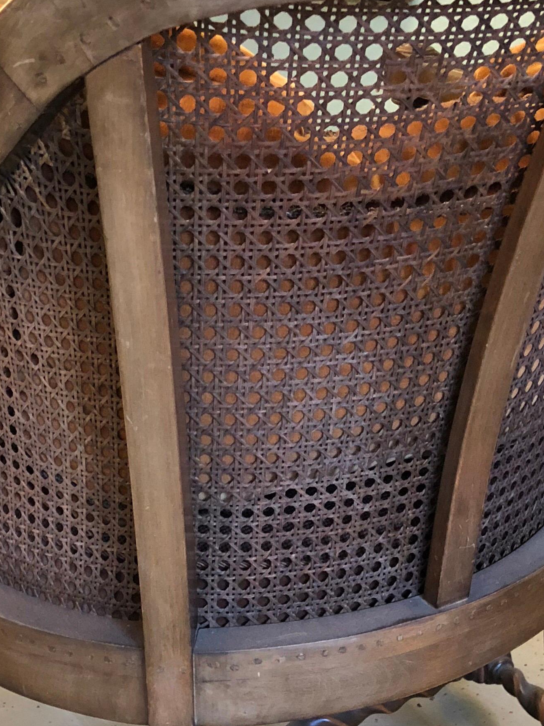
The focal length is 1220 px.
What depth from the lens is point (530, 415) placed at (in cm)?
113

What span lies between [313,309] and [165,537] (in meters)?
0.21

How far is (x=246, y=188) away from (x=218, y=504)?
0.29 m

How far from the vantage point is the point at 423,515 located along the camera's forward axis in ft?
3.50

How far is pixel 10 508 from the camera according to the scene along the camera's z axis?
1100mm

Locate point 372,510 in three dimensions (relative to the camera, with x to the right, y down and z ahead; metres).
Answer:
(0.09, 0.13, 1.04)

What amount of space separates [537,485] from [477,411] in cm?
23

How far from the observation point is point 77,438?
1016mm

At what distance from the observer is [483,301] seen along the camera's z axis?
959 mm

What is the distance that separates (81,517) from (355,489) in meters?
0.24

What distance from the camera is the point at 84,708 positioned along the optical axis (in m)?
1.05

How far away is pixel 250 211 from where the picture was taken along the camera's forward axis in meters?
0.87

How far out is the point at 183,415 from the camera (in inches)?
36.7

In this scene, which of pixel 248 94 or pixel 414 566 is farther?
pixel 414 566

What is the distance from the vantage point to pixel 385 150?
0.85 meters

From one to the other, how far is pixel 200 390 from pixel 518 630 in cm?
41

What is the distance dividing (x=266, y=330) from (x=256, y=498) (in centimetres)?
17

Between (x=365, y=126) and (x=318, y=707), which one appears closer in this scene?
(x=365, y=126)

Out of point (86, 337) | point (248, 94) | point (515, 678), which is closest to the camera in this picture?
point (248, 94)

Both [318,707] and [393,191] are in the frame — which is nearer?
[393,191]

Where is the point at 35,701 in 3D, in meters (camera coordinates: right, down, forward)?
(-0.28, 0.40, 1.42)

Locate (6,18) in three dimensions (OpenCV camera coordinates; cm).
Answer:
(-17, -21, 77)

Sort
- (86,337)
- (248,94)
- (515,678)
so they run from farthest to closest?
(515,678)
(86,337)
(248,94)
